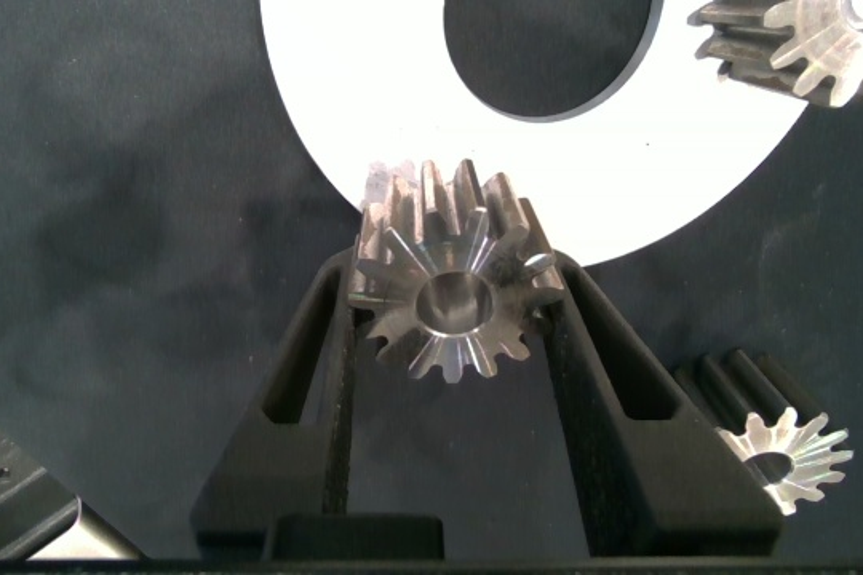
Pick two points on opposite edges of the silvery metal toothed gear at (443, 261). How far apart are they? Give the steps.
Physical span ≈ 4.7 cm
Endpoints: (402, 179), (496, 367)
Span in the image = √((496 − 402)² + (367 − 179)²) = 210 px
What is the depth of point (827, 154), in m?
0.138
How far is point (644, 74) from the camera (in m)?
0.127
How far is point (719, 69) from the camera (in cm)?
12.5
